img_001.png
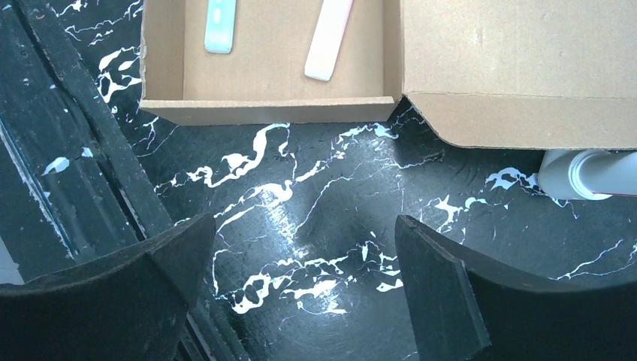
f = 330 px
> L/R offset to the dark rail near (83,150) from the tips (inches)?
Looks like 8.5 inches left.
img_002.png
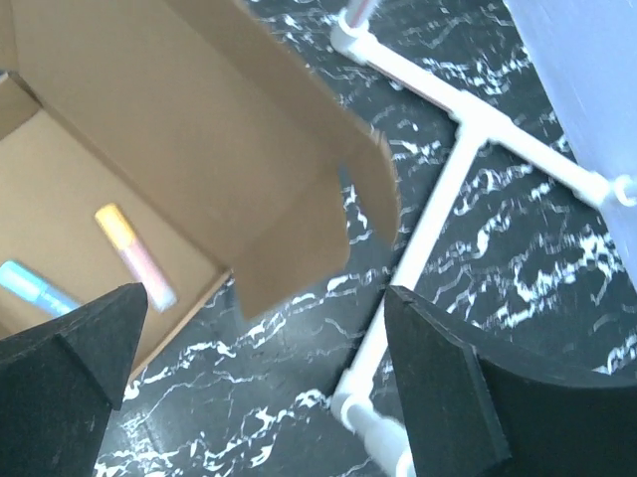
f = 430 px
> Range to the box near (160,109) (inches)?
Estimated at 12.2 inches.
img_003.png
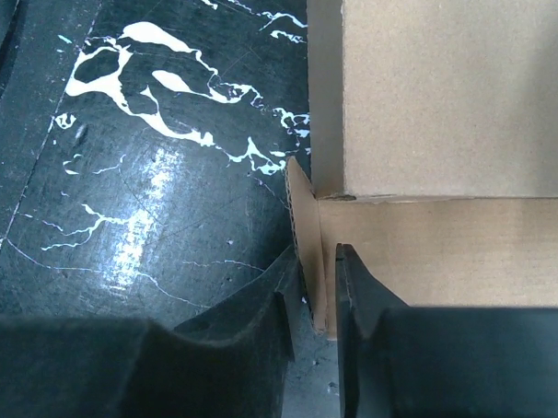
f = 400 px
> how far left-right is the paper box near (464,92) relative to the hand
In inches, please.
From here, 1.8 inches right.
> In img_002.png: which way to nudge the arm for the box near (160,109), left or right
Left, as far as I can tell.
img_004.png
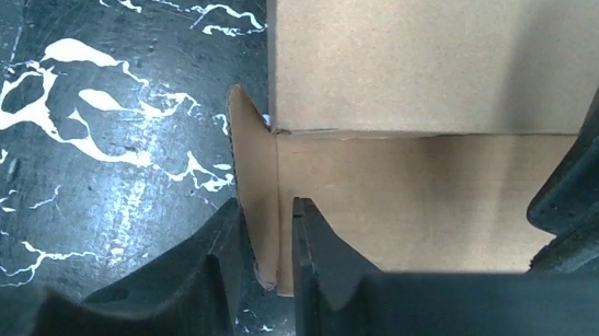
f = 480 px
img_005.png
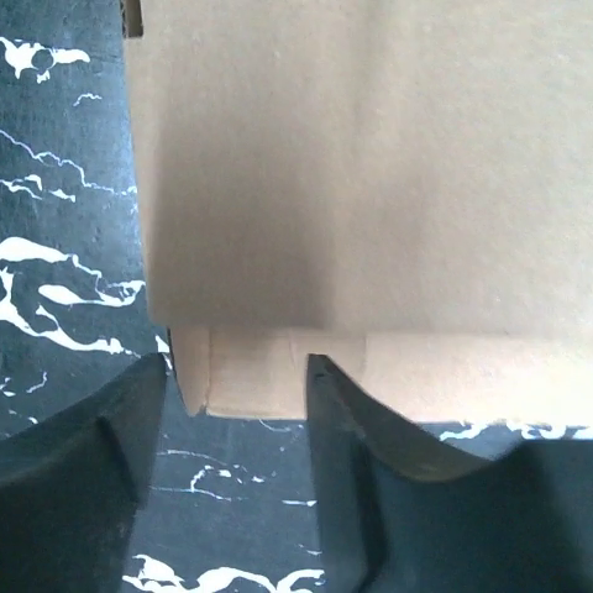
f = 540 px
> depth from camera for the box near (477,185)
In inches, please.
Approximately 4.2 inches.
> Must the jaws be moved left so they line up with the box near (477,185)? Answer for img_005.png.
No
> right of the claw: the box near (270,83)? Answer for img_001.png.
No
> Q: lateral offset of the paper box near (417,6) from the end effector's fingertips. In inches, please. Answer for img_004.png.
It's 2.2 inches right.
